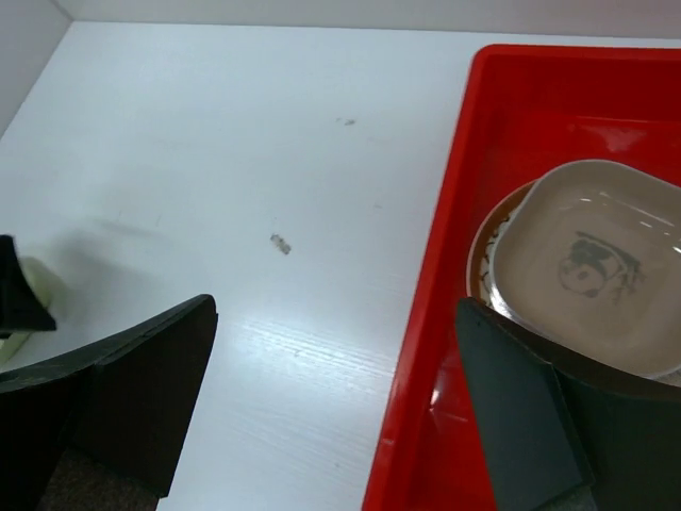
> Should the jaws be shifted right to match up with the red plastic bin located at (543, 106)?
yes
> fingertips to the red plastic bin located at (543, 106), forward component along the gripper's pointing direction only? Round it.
31 cm in the pointing direction.
